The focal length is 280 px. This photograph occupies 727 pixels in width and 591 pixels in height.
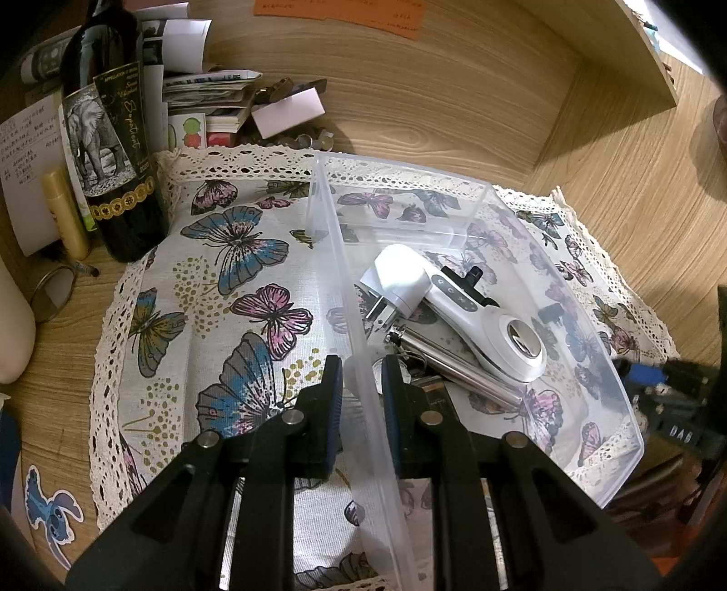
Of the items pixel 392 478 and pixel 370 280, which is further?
pixel 370 280

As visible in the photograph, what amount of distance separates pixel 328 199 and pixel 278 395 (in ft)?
0.361

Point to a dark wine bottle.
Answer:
[108,150]

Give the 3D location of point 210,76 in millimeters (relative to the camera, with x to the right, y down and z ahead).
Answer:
(-134, -190, 160)

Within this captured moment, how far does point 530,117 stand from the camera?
13.88 inches

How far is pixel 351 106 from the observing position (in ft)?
1.010

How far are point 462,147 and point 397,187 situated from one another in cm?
26.5

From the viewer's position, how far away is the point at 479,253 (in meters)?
0.253

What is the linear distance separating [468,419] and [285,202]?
0.773ft

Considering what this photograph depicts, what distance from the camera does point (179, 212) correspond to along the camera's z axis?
219 mm

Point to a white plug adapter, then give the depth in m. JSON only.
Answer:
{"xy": [400, 282], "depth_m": 0.165}

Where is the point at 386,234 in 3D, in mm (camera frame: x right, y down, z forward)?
(22, -55, 257)

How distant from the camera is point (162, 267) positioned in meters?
0.175

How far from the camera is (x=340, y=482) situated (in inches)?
4.64

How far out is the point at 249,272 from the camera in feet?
0.625

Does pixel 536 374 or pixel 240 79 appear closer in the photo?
pixel 536 374

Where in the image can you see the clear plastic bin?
(358,363)

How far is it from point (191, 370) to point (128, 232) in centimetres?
13.5

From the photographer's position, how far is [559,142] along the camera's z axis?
0.365 meters

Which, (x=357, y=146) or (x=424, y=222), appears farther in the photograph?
(x=357, y=146)
